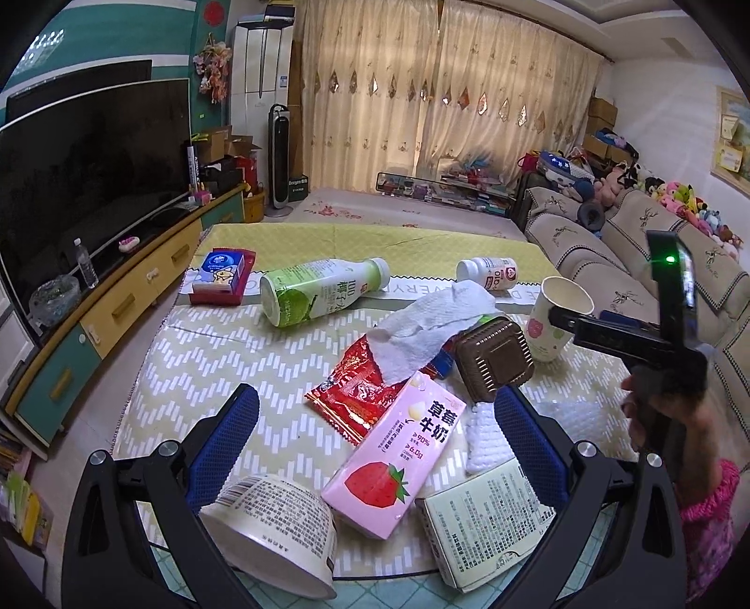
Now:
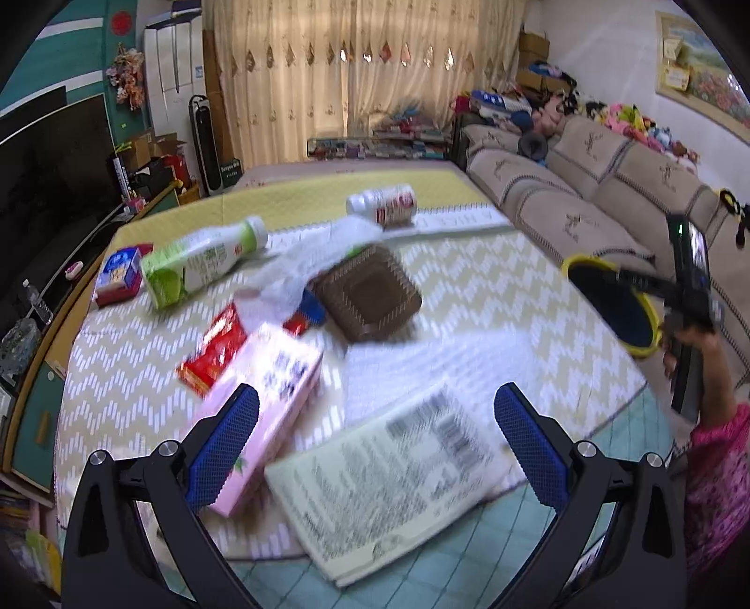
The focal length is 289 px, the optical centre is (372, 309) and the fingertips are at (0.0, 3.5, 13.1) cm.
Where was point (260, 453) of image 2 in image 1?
[420, 486]
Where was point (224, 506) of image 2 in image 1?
[380, 530]
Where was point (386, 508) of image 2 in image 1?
[511, 529]
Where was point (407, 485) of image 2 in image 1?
[526, 511]
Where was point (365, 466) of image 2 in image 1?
[502, 497]
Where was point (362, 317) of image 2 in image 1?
[491, 378]
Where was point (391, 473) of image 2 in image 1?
[518, 503]
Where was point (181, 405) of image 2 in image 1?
[309, 431]
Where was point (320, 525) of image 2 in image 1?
[463, 544]
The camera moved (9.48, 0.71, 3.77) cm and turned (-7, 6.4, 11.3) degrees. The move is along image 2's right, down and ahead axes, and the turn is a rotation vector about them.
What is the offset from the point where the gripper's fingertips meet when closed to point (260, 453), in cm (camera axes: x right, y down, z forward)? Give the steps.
Match in image 1: (420, 486)
Lens distortion: too large to triangulate
Estimated depth: about 14.0 cm
Right of the camera: about -6.4 cm
Down from the camera: about 8.2 cm
Offset = (right, down, depth) - fingertips = (-6.4, 8.2, 14.0) - (0.0, 3.5, 13.1) = (-6.4, 4.7, 0.9) cm
Would closing now pinch that exact spot? no
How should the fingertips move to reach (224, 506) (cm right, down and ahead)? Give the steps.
Match in image 1: (380, 530)
Lens distortion: too large to triangulate
Estimated depth: about 11.5 cm
Right of the camera: about -8.1 cm
Down from the camera: about 10.8 cm
Offset = (right, down, depth) - fingertips = (-8.1, 10.8, 11.5) - (0.0, 3.5, 13.1) = (-8.1, 7.3, -1.6) cm
Would closing now pinch that exact spot? no
